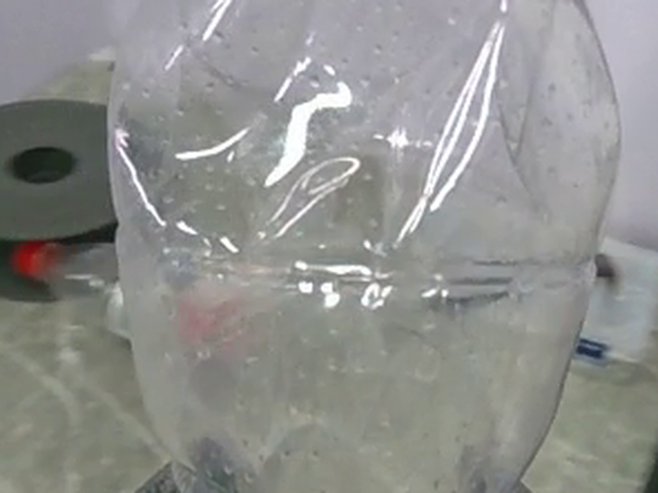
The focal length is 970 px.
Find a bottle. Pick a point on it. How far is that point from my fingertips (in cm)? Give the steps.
Where the fingertips would meet: pixel (350, 467), depth ≈ 14.9 cm
Bottle: pixel (362, 92), depth ≈ 9.0 cm
Ahead = object depth - fingertip depth = 9.0 - 14.9 = -5.9 cm
Right of the fingertips ≈ 0.3 cm
Down from the fingertips ≈ -4.2 cm
Total distance = √(ahead² + right² + down²) = √((-5.9)² + 0.3² + (-4.2)²) = 7.2 cm
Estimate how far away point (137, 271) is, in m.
0.10
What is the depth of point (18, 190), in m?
0.77
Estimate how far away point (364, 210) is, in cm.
9.0
